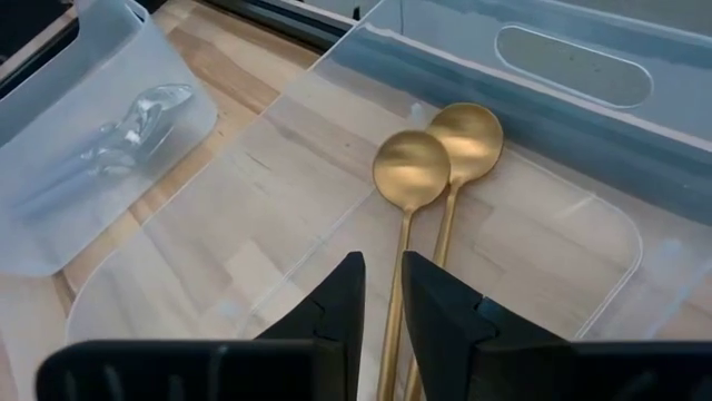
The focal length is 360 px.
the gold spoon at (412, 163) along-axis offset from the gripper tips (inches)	3.0
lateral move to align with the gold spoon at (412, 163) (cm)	1.8 to the right
